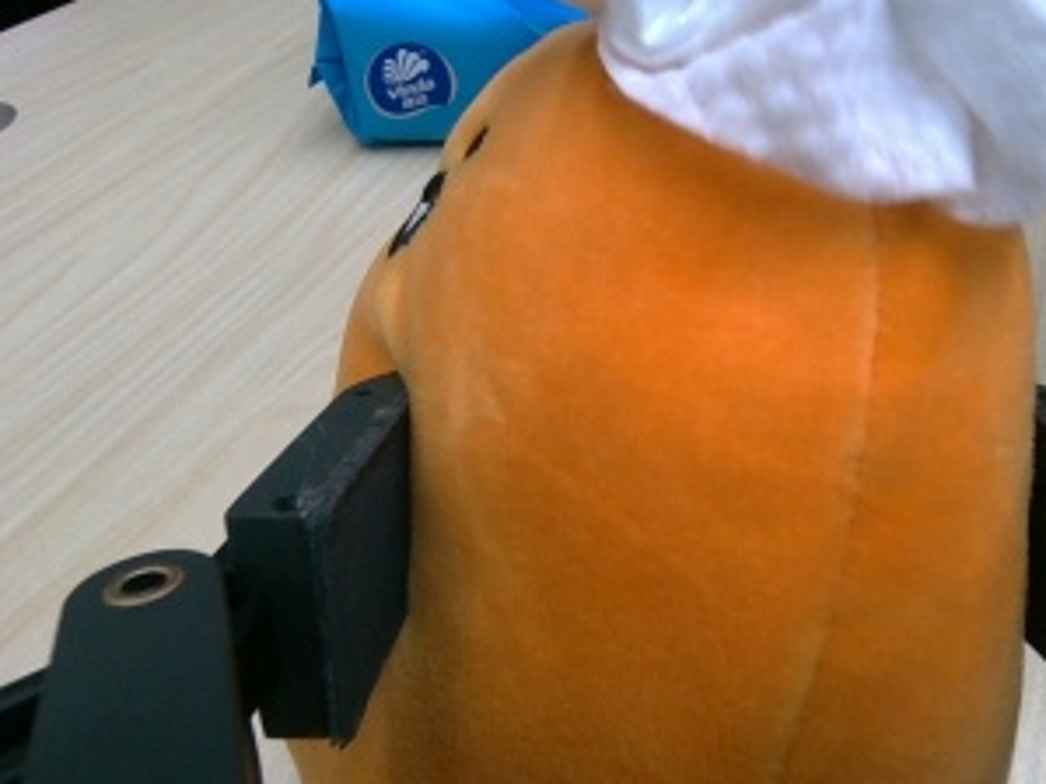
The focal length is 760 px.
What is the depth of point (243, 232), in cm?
28.4
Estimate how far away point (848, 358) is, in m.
0.064
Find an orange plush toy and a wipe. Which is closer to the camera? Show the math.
Orange plush toy: pixel (704, 344), depth: about 6.5 cm
Wipe: pixel (432, 15), depth: about 28.2 cm
Depths: 6.5 < 28.2
Closer: orange plush toy
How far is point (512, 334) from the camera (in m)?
0.071
